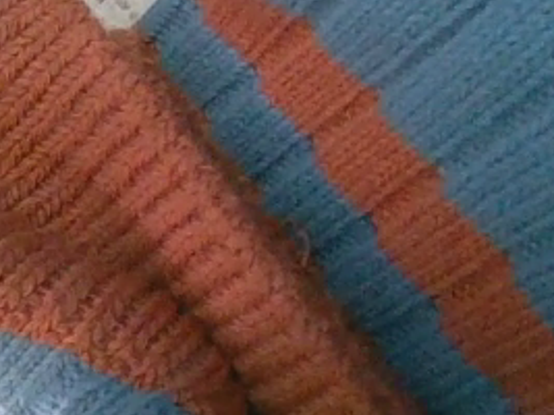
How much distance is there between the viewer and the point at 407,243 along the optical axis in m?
0.09

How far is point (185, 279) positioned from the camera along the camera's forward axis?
0.09m

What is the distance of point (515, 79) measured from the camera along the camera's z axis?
0.269ft

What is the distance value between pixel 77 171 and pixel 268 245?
0.078 feet

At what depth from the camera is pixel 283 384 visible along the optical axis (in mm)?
87

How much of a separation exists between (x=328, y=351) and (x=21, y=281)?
0.105 feet

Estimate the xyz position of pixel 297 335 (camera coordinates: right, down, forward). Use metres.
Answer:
(0.002, 0.013, 0.085)

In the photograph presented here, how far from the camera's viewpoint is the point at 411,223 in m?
0.09

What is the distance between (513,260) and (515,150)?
0.01 metres

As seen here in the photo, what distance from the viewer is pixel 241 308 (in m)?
0.09

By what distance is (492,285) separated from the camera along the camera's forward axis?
0.287ft

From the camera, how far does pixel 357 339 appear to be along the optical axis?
91 millimetres

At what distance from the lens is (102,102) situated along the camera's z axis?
91 mm

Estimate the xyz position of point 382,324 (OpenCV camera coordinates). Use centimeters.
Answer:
(1.2, 1.3, 9.3)

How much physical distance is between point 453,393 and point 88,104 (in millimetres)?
52

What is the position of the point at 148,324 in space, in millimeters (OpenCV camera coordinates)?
(-13, 12, 82)

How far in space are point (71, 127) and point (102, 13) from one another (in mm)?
25

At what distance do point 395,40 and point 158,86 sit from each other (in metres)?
0.03
